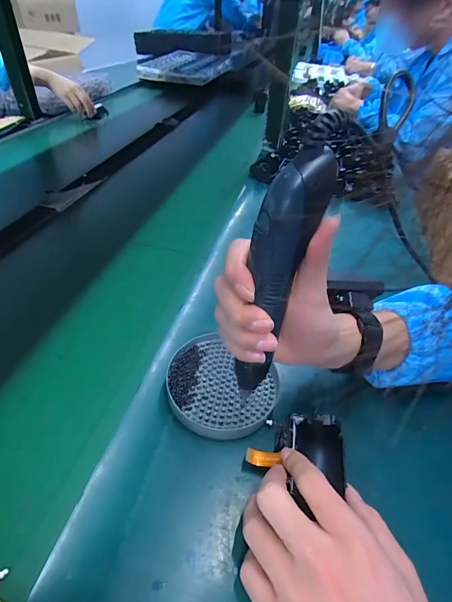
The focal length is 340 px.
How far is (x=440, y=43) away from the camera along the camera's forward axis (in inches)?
36.71

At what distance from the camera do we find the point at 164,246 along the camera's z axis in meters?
0.560

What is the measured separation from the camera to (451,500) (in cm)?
30.5

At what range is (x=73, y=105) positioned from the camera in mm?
1017

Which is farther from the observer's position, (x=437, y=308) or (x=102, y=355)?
(x=102, y=355)

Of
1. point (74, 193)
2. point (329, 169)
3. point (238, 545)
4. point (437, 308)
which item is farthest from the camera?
point (74, 193)

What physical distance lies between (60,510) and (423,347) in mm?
346

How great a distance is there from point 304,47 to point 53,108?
162.9cm

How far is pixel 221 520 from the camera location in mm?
271

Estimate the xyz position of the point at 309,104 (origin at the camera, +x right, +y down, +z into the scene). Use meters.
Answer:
(0.282, -0.664, 1.147)

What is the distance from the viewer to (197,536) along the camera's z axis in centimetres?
26.1

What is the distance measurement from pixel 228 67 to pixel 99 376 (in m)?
1.637

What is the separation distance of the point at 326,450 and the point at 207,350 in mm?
156

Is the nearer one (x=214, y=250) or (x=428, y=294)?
(x=428, y=294)

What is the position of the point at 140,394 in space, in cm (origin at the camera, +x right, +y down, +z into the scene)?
(-8.8, 9.6, 34.7)

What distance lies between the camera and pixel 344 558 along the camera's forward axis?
201mm

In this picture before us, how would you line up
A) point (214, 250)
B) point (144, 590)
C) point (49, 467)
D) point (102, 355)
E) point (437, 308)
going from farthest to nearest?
point (214, 250) > point (102, 355) > point (437, 308) > point (49, 467) > point (144, 590)

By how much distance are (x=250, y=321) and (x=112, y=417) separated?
0.183 meters

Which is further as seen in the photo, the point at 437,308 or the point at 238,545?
the point at 437,308

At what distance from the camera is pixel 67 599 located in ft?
0.747

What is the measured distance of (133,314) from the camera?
443mm

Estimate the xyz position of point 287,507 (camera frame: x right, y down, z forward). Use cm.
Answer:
(3.9, 13.3, 21.9)

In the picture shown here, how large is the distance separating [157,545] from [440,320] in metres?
0.314
